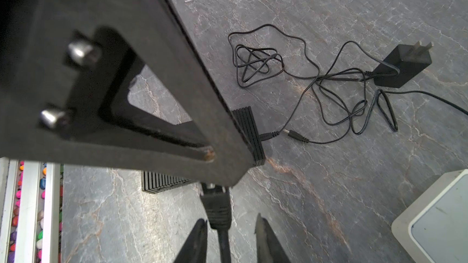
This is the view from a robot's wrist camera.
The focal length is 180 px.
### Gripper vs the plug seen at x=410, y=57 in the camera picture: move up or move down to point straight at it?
up

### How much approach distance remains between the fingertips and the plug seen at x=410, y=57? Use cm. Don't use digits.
seventeen centimetres

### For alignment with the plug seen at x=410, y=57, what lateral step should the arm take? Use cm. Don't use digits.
right: twenty-two centimetres

